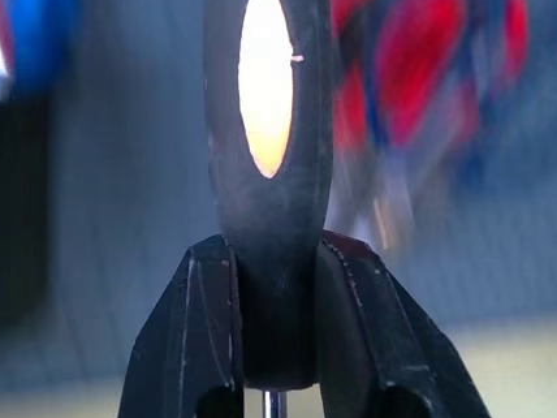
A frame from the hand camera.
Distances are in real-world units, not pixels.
The direct distance between the spot at pixel column 117, row 246 and the spot at pixel column 151, row 13 works out to 13.4 cm.
The segment joining the spot at pixel column 107, row 106 and the spot at pixel column 173, row 231 has a length of 8.4 cm.
From the look of it, the spot at pixel column 117, row 246 is 28.6 cm from the camera.
The spot at pixel column 432, row 296 sits 38.0 cm from the camera.
